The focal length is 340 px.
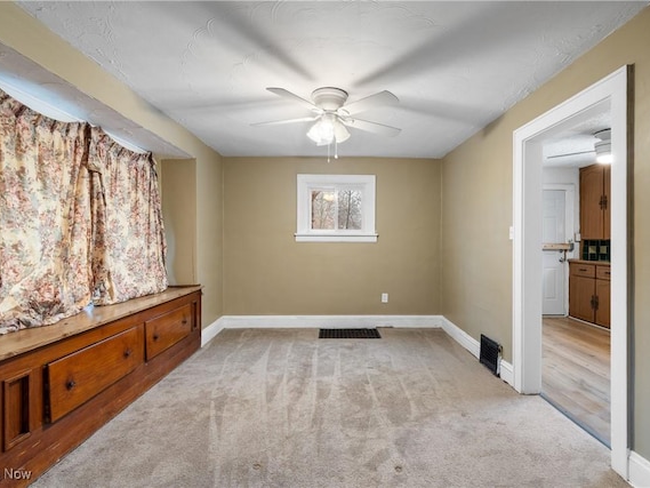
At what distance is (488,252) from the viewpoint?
3174mm

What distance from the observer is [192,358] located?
3412 mm

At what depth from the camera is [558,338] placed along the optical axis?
400 centimetres

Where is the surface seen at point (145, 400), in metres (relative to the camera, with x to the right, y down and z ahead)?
(-1.30, 1.14, 2.54)

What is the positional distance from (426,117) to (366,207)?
177 cm

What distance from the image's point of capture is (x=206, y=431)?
2.12m

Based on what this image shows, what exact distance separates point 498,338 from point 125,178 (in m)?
3.49

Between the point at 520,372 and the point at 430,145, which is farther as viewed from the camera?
the point at 430,145

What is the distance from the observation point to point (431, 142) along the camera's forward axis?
377 centimetres

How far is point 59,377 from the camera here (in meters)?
1.86

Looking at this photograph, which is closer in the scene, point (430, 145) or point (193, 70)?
point (193, 70)

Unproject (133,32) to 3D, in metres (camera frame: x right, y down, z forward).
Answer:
(-0.99, -1.09, 1.81)

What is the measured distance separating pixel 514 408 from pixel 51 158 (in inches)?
137

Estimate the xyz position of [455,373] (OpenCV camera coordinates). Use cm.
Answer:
(115, 113, 299)

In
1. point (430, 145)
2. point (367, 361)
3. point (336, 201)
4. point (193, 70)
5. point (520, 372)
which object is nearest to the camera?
point (193, 70)

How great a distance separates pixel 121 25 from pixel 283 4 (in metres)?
0.85

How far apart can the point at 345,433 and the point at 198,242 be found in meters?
2.51

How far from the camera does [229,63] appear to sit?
209 centimetres

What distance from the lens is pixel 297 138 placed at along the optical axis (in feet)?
12.0

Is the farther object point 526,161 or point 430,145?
point 430,145

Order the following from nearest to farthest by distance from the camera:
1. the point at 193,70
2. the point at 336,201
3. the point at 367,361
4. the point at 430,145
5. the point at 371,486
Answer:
the point at 371,486 < the point at 193,70 < the point at 367,361 < the point at 430,145 < the point at 336,201

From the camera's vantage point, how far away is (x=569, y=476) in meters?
1.68

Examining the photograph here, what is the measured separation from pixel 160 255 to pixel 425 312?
3280 mm
